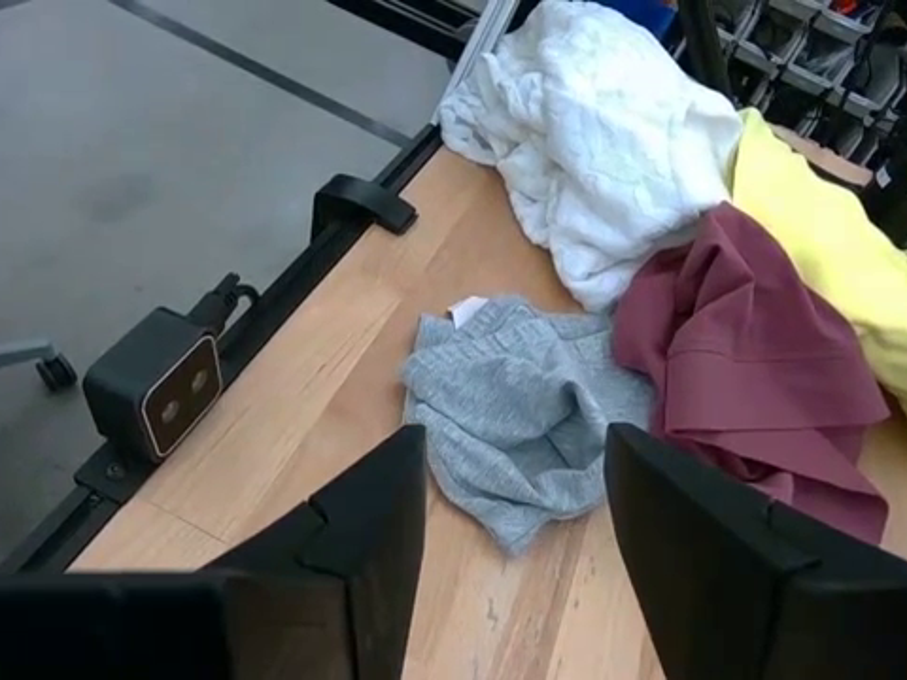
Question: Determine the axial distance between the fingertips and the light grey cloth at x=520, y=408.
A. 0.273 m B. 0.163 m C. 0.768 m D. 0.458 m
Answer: B

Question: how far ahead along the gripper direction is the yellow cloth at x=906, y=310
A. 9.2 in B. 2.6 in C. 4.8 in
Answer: A

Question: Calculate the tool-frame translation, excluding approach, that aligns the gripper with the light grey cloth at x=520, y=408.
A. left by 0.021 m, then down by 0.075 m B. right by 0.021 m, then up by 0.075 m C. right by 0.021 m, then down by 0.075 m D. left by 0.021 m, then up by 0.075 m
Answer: C

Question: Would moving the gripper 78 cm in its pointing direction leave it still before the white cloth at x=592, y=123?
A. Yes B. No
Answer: B

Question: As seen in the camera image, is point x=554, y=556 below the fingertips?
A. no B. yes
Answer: B

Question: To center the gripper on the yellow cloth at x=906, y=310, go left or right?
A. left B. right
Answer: B

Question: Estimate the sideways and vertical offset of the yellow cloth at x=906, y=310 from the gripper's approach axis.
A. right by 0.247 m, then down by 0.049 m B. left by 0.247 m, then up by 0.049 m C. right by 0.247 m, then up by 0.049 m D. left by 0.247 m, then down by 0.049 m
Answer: A

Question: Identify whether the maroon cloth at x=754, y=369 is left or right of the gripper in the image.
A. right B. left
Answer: A

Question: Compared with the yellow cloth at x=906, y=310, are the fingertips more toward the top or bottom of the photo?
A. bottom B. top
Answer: A

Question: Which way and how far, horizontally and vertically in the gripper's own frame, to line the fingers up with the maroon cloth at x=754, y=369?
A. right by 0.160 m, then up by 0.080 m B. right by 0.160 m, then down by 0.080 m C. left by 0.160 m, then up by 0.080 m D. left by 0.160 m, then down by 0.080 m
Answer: B

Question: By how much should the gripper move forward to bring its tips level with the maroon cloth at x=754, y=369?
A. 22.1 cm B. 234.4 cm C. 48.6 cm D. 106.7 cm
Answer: A

